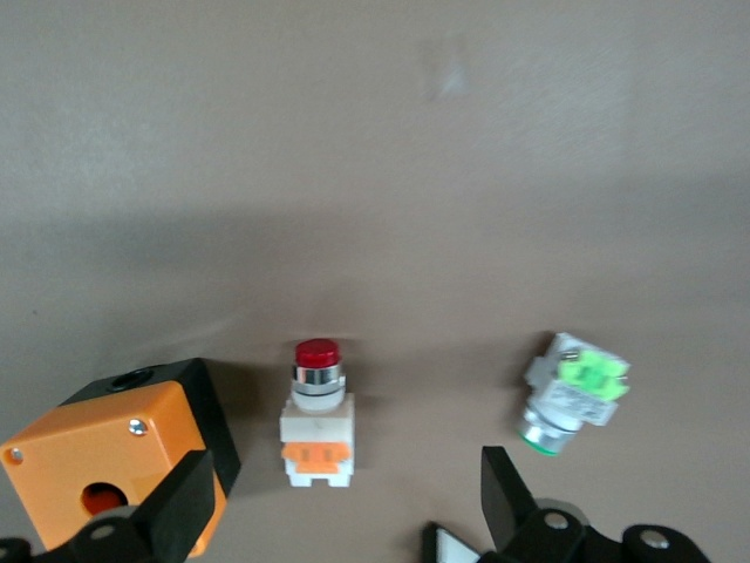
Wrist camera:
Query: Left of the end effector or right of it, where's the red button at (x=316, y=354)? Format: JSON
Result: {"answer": "left"}
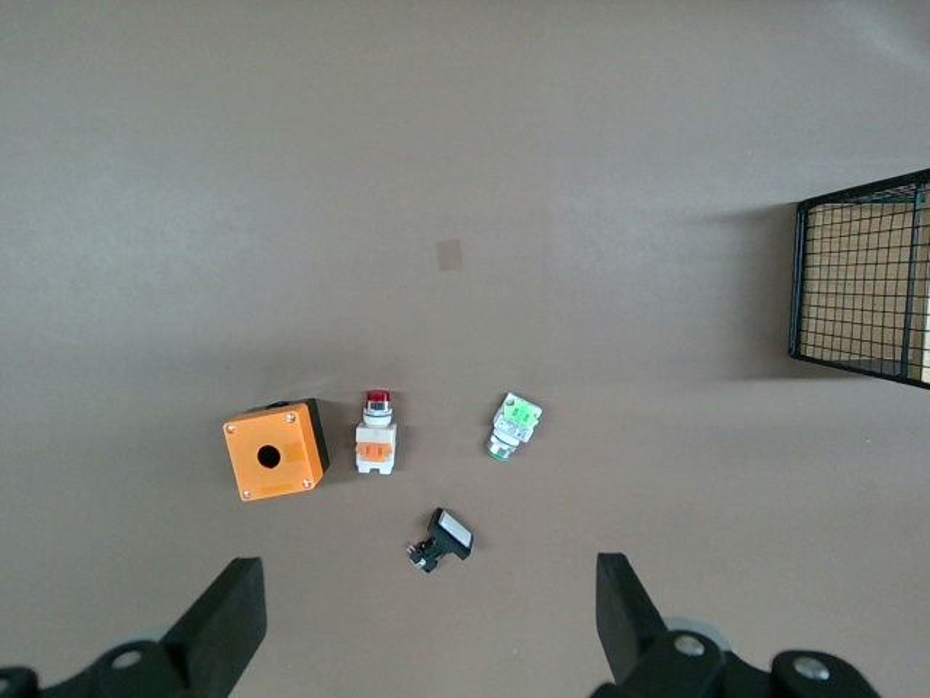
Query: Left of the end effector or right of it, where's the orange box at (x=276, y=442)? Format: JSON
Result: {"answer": "left"}
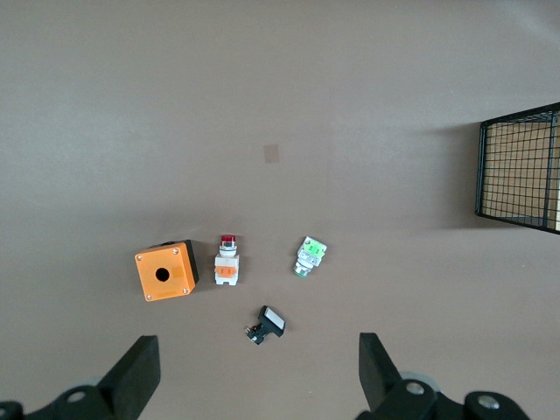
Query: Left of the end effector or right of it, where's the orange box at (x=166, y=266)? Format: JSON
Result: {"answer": "left"}
